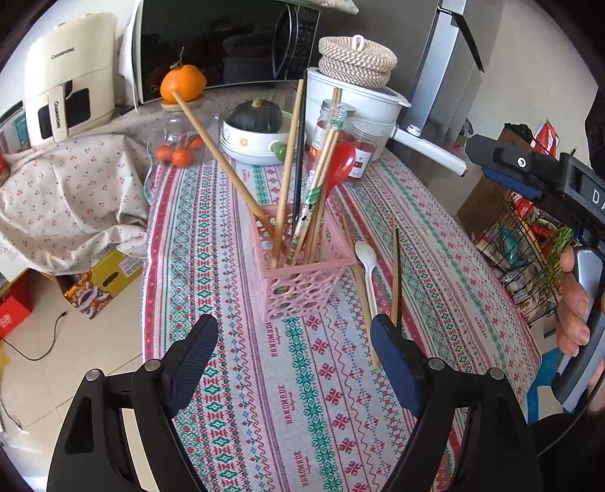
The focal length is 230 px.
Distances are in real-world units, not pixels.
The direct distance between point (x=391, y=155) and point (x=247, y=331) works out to 0.583 metres.
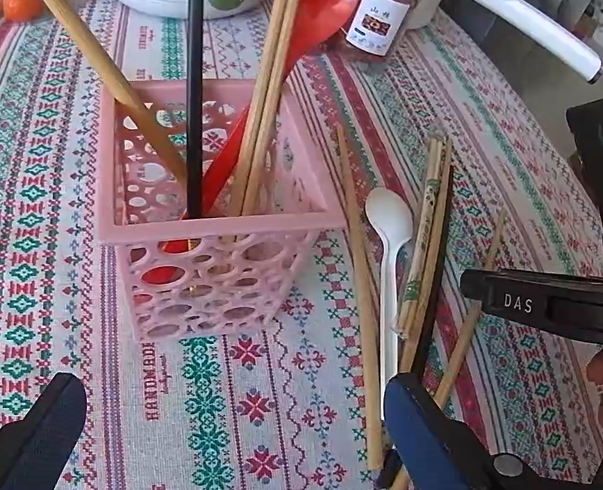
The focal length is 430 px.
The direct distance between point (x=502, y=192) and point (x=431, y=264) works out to 0.133 metres.
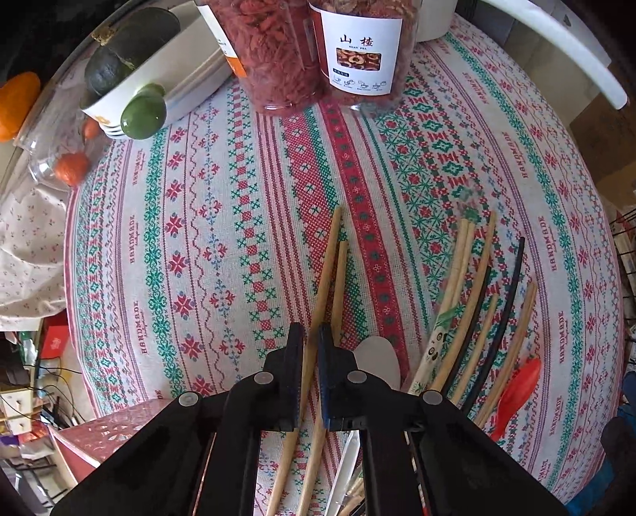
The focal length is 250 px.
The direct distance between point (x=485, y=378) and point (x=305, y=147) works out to 0.185 metres.
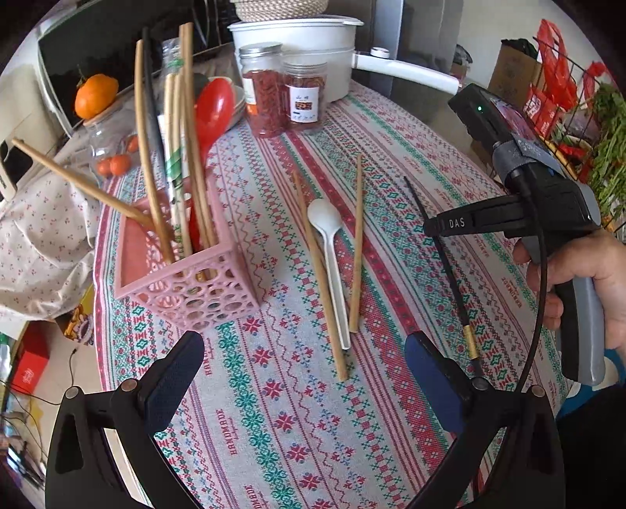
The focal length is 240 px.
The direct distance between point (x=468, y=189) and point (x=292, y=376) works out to 0.324 metres.
